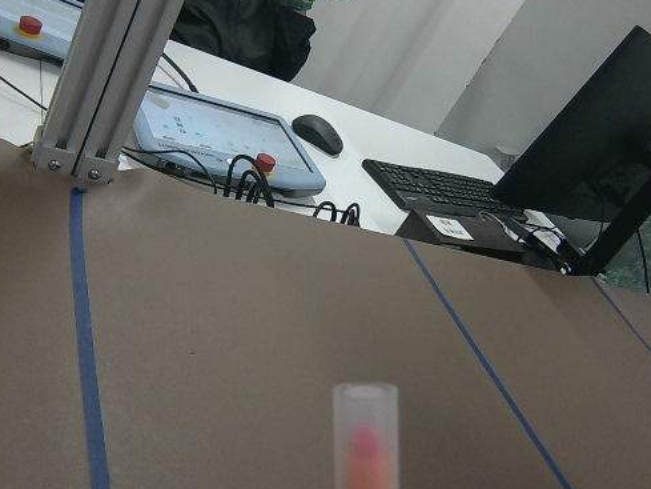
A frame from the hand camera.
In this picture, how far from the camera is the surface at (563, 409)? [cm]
64.2 cm
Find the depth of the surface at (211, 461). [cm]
38.3 cm
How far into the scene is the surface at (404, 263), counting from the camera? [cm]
71.8 cm
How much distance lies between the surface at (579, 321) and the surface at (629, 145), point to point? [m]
0.368 m
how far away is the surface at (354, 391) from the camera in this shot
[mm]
154 mm
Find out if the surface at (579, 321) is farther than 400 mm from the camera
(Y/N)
Y
